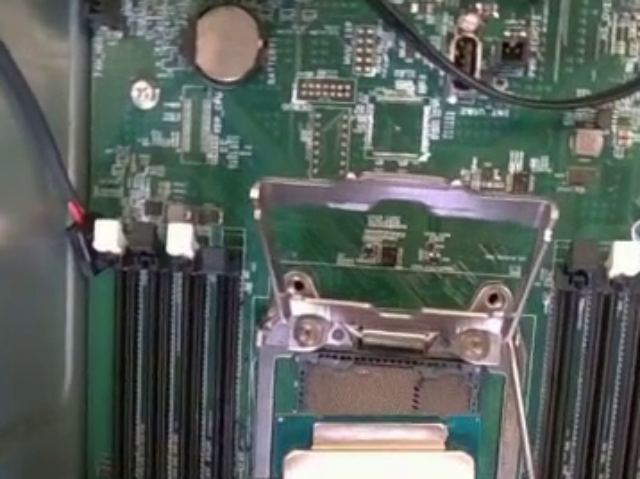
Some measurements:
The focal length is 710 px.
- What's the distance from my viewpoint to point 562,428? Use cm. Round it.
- 19 cm
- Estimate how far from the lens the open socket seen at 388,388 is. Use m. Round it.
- 0.20 m
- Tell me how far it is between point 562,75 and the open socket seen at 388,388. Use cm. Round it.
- 10 cm
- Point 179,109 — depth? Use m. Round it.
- 0.21 m
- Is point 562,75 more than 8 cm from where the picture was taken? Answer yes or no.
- yes
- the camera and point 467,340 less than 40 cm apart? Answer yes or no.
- yes
